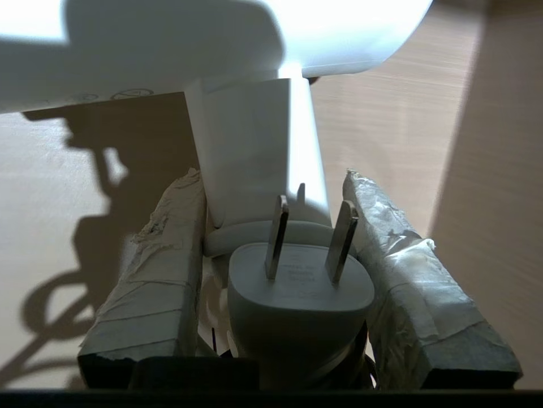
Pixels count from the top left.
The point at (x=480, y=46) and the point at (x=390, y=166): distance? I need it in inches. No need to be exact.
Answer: I get 3 inches.
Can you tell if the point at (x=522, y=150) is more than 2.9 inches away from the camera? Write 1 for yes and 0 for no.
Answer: 1
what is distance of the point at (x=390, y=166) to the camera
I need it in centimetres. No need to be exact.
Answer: It's about 19 centimetres away.
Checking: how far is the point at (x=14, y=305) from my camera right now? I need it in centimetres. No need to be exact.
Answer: The depth is 15 centimetres.
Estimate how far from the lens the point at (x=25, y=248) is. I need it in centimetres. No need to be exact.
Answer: Close to 15 centimetres.
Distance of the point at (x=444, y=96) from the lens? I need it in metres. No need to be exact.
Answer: Close to 0.19 metres.
